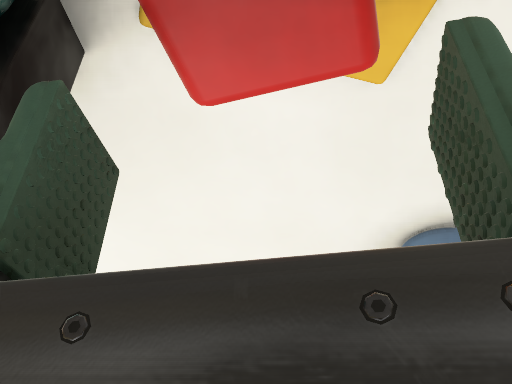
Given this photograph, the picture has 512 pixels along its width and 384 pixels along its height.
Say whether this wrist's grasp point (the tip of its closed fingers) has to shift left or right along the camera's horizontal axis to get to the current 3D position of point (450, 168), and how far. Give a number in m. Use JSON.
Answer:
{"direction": "right", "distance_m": 0.047}

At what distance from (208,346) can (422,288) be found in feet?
0.097

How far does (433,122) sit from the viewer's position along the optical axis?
0.128 m

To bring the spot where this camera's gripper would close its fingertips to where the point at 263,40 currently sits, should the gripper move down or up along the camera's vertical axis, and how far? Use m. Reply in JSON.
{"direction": "up", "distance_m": 0.028}

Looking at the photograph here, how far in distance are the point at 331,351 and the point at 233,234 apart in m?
0.328

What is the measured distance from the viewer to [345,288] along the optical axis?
0.064 m

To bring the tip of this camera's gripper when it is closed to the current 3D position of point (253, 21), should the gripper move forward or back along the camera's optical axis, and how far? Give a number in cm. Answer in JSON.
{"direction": "forward", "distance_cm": 2.4}

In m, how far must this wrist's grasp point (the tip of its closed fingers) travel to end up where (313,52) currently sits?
0.046

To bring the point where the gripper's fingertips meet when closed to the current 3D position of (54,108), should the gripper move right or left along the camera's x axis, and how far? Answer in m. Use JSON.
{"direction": "left", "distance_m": 0.050}

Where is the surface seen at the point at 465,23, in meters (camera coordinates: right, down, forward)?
(0.047, -0.038, 0.105)

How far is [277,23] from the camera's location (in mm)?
154

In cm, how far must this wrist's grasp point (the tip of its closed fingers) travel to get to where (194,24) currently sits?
4.5

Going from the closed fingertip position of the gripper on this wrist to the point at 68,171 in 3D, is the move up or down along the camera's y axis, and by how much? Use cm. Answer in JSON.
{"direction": "down", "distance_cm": 1.8}

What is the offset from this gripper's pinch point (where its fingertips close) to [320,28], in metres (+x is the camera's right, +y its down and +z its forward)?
(0.021, -0.031, 0.026)

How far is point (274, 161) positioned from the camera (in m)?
0.313

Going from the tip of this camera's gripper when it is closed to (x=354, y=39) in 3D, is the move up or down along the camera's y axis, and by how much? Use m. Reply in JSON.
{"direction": "up", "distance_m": 0.028}

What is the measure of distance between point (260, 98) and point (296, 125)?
0.031 m

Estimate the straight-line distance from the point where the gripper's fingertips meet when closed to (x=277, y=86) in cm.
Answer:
5.0

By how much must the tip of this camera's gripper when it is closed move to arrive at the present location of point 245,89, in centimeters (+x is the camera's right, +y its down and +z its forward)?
(-0.4, -1.5, 4.7)

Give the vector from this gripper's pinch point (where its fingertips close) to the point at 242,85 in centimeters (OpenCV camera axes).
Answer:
(-0.5, -1.6, 4.5)
